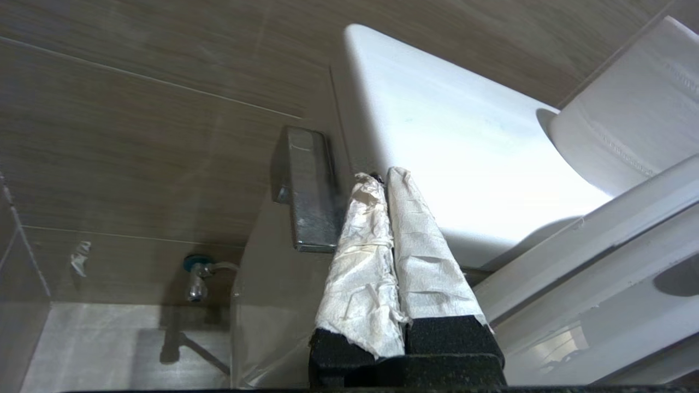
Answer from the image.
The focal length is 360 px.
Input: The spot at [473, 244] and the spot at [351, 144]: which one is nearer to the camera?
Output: spot at [473, 244]
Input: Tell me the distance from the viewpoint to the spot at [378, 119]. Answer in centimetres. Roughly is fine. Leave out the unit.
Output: 17
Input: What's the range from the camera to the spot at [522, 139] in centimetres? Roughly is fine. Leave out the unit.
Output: 23
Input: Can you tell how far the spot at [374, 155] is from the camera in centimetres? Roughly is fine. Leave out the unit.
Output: 16
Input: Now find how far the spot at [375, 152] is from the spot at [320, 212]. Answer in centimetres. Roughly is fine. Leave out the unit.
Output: 4
